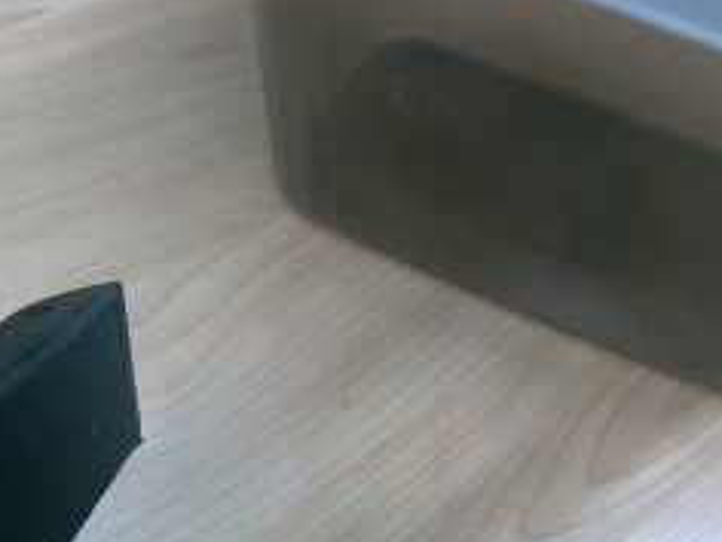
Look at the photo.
So how far is point (310, 68) from point (695, 519)? Report lengths in centimeters. Number only.
16.7
How much farther into the scene does point (380, 540) lie than point (699, 38)? Report lengths in centimeters. Number only.
4.7
Work out how far point (353, 102) is from the camera's viewpoint. Report lengths in centimeters. Number only.
18.2
whats closer to the camera point (695, 519) or point (622, 59)
point (622, 59)
